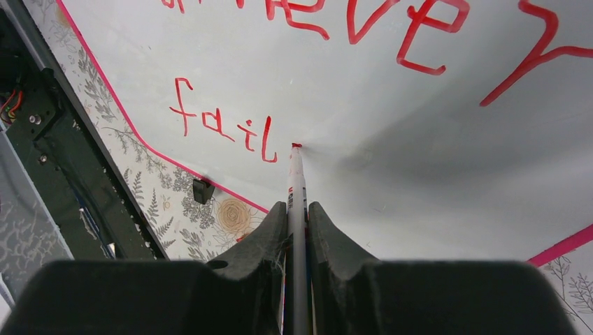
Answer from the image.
Q: how far away is the surface at [166, 217] from the camera in this shot
A: Around 366 millimetres
Q: What is the distance between the camera and the surface at [280, 112]?
A: Around 180 millimetres
Q: Report the depth value at the surface at [63, 56].
A: Around 406 millimetres
Q: For this image, determine the depth of the surface at [330, 207].
A: Around 228 millimetres
Q: What's the depth to the surface at [421, 48]?
A: Around 113 millimetres
Q: Depth to the surface at [368, 109], please.
A: Around 145 millimetres
